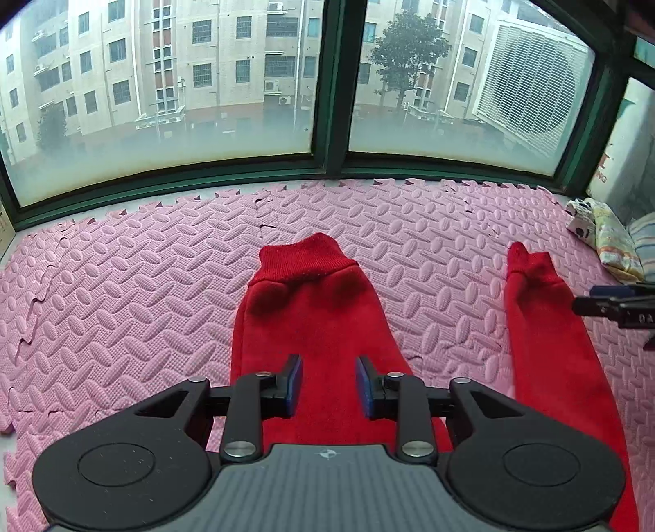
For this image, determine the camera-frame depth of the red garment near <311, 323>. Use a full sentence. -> The distance between the camera and the red garment near <311, 323> comes out to 23.0 cm.
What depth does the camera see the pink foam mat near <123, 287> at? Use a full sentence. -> The camera is separated from the pink foam mat near <123, 287> by 24.8 cm.
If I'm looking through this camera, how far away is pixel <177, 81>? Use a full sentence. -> Seen from the camera, pixel <177, 81> lies at a depth of 30.5 cm.
